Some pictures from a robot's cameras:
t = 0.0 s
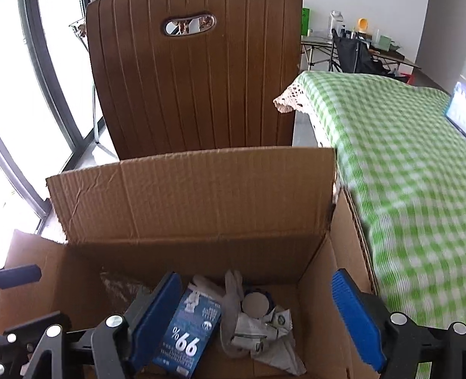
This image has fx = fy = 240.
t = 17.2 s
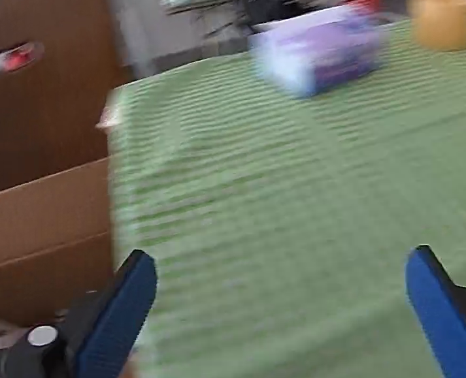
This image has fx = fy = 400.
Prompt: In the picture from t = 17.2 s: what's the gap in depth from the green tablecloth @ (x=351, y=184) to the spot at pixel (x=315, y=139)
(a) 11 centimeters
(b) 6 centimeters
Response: b

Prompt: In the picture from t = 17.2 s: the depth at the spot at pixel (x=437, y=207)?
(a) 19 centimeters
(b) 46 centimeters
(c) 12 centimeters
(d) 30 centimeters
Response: d

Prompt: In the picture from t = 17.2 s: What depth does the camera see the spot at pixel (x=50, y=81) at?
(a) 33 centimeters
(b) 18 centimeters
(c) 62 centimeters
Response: c

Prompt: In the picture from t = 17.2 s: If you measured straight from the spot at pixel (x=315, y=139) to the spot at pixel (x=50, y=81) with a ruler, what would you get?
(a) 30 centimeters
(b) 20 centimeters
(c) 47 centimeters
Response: c

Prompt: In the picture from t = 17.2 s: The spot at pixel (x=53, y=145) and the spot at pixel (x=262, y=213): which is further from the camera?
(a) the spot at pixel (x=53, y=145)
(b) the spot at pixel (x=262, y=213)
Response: a

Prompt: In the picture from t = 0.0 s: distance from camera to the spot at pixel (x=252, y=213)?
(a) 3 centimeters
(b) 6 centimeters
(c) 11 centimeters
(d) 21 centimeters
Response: d

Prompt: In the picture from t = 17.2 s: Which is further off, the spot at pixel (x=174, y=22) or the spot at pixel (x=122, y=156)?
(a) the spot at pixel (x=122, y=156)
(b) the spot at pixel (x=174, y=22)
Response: b

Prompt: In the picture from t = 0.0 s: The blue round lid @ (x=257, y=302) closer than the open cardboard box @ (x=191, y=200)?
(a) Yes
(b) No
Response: b

